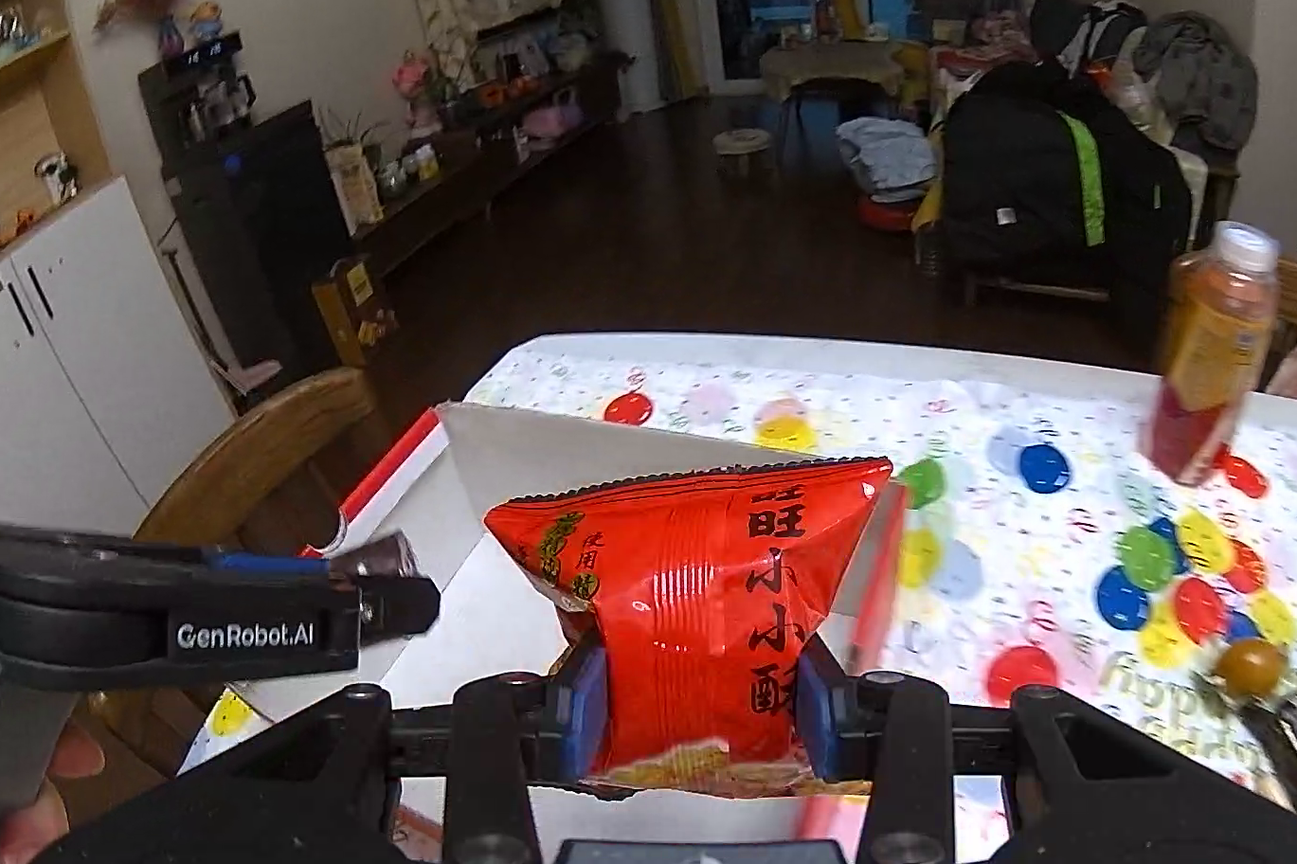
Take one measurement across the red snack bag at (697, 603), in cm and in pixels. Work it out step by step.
Actual span ≈ 6.2 cm
Edges: (686, 475), (714, 790)
Apparent span = √((714 − 686)² + (790 − 475)²) = 316 px
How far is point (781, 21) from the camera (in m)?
3.93
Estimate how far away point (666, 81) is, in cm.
417.6
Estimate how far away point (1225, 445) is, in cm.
39.5
